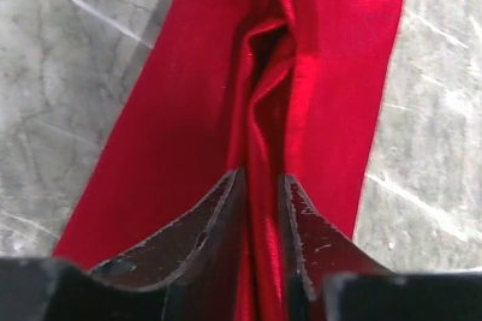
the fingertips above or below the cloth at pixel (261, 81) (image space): below
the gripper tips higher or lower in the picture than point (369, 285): higher
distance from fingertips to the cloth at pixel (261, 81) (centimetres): 4.0
